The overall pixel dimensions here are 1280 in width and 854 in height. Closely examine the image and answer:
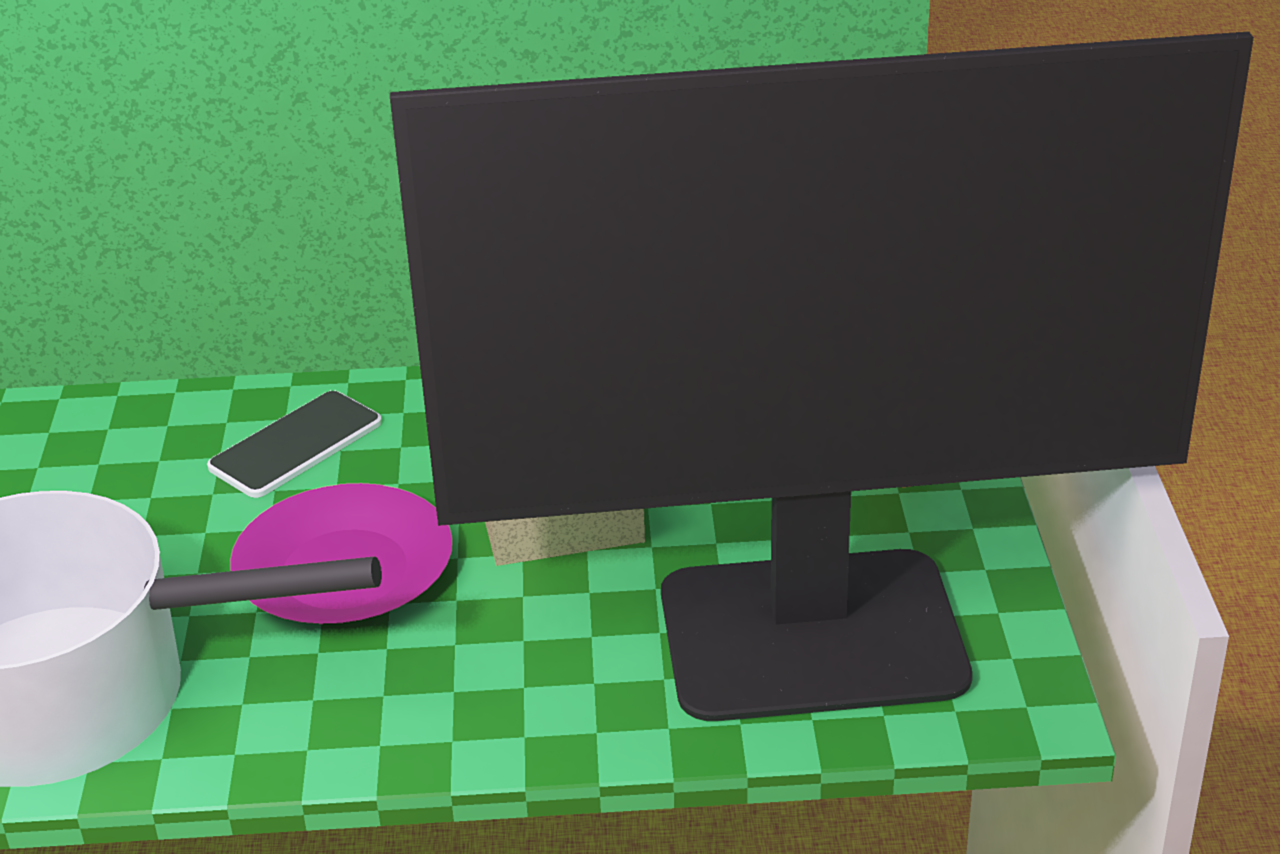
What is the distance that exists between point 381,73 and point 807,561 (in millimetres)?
828

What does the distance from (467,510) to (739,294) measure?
25.5 centimetres

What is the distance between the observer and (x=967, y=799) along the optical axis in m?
2.444

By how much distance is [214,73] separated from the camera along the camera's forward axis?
81.61 inches

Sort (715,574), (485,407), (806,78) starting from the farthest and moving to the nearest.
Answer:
(715,574) > (485,407) > (806,78)

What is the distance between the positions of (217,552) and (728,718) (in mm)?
461

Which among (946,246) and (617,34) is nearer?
(946,246)

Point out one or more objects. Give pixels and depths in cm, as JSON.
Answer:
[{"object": "monitor", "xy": [815, 316], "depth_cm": 138.0}, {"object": "phone", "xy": [294, 443], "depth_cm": 176.6}]

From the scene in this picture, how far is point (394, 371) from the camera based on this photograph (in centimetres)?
186.7

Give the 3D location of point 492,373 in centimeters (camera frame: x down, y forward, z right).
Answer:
(-3.6, 138.2, -10.0)

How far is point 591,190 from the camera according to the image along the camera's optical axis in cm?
130.7

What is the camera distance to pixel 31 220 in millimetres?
2160

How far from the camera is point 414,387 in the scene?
6.054 ft

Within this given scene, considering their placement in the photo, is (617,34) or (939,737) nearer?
(939,737)

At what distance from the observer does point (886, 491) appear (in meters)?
1.699

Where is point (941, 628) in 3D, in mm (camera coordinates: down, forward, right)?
(153, 1543, 229)

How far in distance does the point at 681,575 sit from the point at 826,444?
0.215 metres

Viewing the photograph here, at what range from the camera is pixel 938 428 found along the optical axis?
4.742ft
